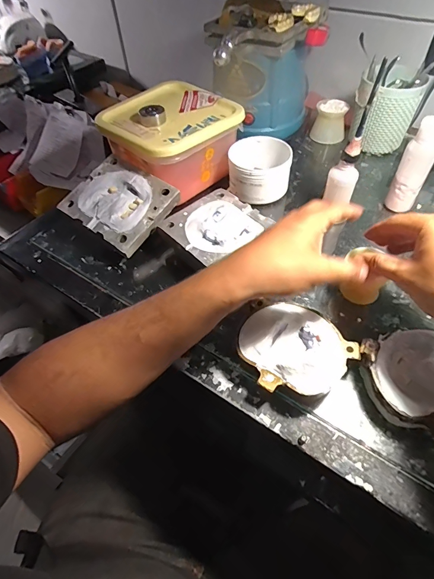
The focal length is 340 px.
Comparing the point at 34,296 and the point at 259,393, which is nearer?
the point at 259,393

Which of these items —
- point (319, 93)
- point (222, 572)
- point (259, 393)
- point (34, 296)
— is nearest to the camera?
point (259, 393)

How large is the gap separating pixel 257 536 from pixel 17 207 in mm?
832

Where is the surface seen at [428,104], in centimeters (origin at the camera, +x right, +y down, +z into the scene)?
(38.5, -33.6, 61.4)

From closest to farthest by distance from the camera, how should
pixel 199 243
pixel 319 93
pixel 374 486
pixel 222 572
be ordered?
pixel 374 486, pixel 199 243, pixel 222 572, pixel 319 93

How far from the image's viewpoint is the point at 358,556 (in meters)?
0.453

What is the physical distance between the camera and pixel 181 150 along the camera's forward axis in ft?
1.460

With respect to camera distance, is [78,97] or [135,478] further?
[78,97]

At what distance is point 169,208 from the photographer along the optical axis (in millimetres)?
457

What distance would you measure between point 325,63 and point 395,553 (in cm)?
79.6

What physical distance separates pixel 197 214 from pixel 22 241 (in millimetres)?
263

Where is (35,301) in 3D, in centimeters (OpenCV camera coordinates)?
(-63.1, 4.0, 118.9)

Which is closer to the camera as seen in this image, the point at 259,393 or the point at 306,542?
the point at 259,393

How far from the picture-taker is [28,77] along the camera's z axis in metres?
0.890

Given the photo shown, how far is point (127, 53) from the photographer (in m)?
0.943

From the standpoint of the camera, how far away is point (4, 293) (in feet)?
4.666

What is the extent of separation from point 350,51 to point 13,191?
2.463 ft

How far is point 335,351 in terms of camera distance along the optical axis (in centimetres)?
32.5

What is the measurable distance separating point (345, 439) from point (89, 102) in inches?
32.58

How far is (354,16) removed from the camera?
1.920 ft

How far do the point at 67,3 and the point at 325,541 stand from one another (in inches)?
58.13

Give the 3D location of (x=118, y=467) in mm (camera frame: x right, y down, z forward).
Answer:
(-146, 264, 510)

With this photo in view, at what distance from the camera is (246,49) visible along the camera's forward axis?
50.1 cm
